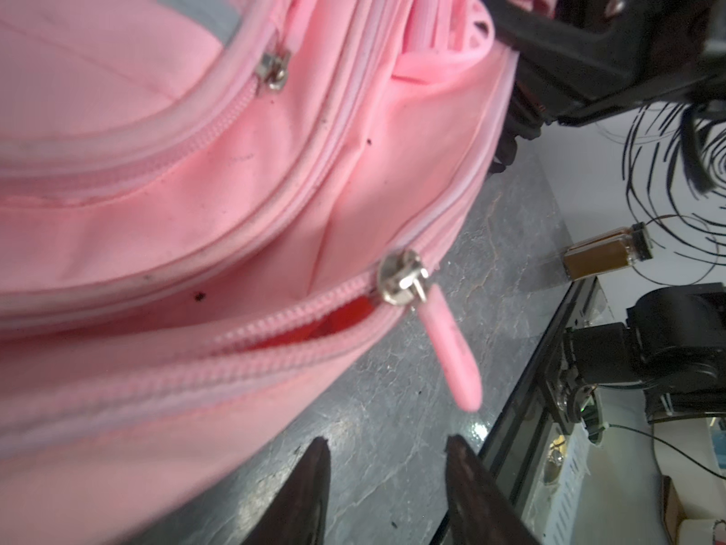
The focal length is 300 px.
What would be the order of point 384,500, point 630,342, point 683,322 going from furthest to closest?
1. point 630,342
2. point 683,322
3. point 384,500

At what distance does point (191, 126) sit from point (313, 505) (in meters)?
0.10

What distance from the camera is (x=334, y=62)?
0.10 metres

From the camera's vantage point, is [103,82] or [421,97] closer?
[103,82]

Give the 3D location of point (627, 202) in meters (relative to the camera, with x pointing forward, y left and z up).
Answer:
(0.498, -0.465, 0.115)

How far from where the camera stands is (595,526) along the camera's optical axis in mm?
297

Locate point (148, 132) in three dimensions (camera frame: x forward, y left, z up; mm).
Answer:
(79, 52, 32)

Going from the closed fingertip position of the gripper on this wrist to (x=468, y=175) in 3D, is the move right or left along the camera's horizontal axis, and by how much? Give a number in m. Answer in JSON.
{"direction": "right", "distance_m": 0.028}

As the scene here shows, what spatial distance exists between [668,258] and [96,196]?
0.72 m

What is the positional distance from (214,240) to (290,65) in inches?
2.28

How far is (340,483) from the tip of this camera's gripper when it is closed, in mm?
76

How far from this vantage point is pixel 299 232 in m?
0.11

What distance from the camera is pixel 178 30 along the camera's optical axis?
0.08 metres

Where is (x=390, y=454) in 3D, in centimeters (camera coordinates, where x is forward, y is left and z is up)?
(17.4, -1.7, -9.9)

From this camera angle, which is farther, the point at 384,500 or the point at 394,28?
the point at 384,500

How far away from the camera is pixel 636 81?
117 mm

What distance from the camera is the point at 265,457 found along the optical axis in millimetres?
136

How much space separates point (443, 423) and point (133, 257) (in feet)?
0.65

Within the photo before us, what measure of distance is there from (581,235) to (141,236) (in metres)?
0.67

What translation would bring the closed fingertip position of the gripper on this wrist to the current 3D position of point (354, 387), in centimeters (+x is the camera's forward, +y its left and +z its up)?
(7.8, 1.2, -1.0)

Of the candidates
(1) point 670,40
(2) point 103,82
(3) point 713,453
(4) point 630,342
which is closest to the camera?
(2) point 103,82

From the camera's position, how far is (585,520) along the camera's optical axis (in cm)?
28.6

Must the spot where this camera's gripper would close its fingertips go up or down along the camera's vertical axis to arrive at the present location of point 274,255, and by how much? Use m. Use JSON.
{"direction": "up", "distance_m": 0.057}

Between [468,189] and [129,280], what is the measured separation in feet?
0.33

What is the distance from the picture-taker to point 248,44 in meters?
0.09

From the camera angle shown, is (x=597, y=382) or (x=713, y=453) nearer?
(x=597, y=382)

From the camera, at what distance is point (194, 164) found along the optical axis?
91 millimetres
